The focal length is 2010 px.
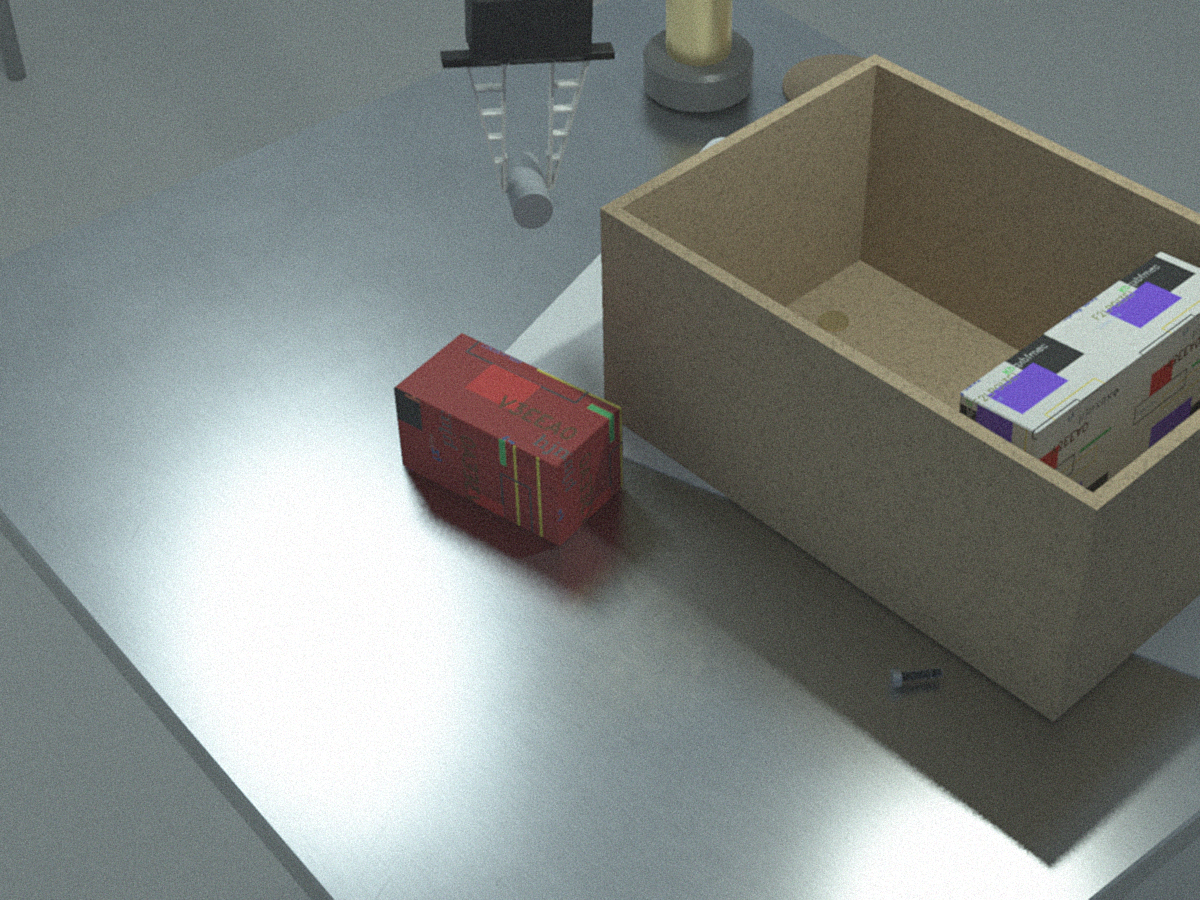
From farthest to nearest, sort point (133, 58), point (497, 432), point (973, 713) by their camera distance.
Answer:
point (133, 58) → point (497, 432) → point (973, 713)

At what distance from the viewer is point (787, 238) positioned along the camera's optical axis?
1408 mm

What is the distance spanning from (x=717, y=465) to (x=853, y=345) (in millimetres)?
177

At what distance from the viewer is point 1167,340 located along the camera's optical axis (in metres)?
1.173

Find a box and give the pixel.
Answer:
(510,437)

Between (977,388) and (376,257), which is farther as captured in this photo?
(376,257)

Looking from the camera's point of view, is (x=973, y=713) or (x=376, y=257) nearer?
(x=973, y=713)

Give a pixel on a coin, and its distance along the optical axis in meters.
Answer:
(833, 321), 1.434 meters

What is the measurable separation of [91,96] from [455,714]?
78.65 inches

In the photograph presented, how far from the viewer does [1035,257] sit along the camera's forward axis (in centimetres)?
135.3

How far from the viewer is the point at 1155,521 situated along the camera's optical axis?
1119 millimetres

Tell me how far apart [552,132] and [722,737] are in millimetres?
433

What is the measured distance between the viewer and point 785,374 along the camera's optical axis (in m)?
1.197

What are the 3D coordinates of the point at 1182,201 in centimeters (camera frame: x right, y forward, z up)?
(78.1, 269.6, 33.3)

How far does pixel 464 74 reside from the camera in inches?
66.96

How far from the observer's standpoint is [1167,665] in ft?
3.920

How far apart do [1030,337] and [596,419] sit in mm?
332

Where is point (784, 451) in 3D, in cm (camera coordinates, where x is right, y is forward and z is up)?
(11.3, 123.5, -0.1)

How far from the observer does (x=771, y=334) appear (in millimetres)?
1188
